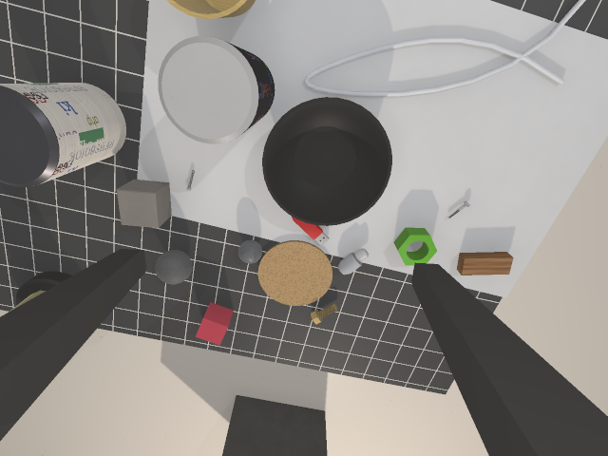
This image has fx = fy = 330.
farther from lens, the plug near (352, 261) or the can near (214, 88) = plug
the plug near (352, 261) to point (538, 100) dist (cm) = 25
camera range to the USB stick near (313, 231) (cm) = 38
